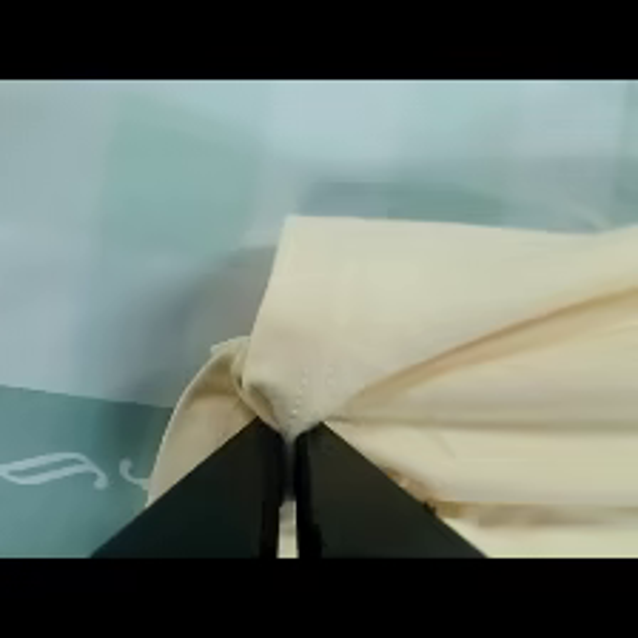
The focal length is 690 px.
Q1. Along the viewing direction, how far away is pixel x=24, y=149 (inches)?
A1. Close to 6.4 inches.

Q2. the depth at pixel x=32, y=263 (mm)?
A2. Depth: 165 millimeters.

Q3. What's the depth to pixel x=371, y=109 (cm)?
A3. I'd say 19.1 centimeters.

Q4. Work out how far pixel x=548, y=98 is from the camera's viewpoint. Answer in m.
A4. 0.208 meters, roughly.

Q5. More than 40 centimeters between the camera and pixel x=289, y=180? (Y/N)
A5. N

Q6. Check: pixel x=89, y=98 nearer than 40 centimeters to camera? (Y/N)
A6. Y

